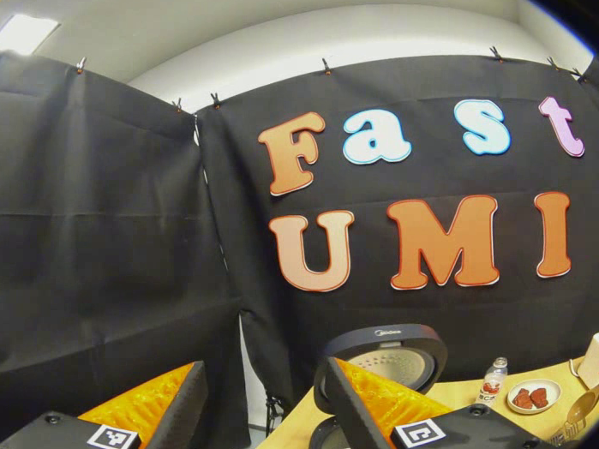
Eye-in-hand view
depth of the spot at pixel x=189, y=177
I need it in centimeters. Approximately 107 centimetres
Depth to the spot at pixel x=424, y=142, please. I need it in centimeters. Approximately 81 centimetres
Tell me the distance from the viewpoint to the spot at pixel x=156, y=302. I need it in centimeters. Approximately 72 centimetres
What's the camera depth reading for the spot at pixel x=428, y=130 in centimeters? Approximately 81 centimetres
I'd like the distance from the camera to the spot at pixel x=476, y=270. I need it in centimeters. Approximately 72 centimetres
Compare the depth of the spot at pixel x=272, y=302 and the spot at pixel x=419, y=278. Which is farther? The spot at pixel x=272, y=302
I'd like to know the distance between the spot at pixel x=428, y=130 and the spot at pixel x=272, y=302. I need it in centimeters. Approximately 98 centimetres
